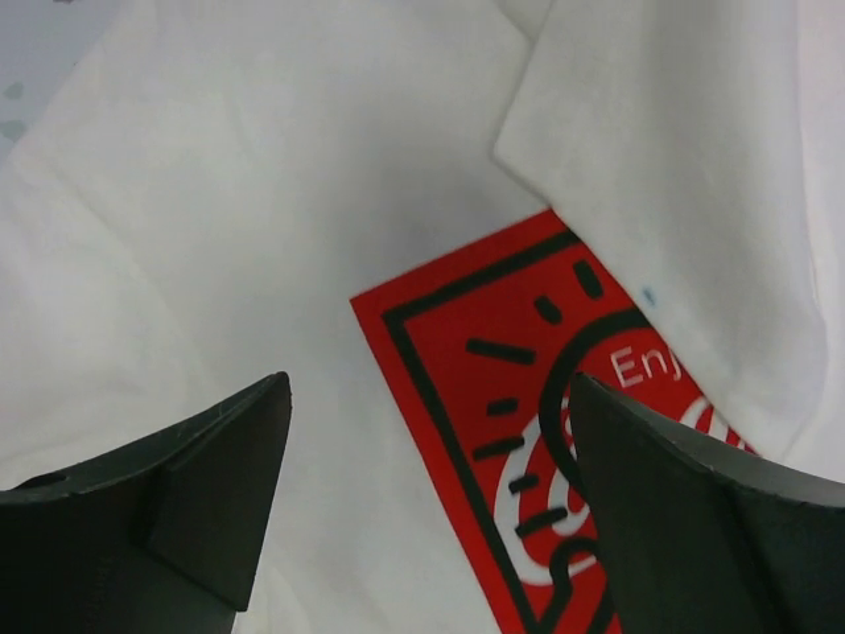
In which direction and by how much should the end effector translate sideways to align with the white cloth at pixel x=247, y=161?
1: 7.3 cm right
2: 7.3 cm left

2

How far must I push the gripper forward so the fingertips line up with the white cloth at pixel x=247, y=161?
1: 10.1 cm
2: 5.4 cm
3: 2.9 cm

1

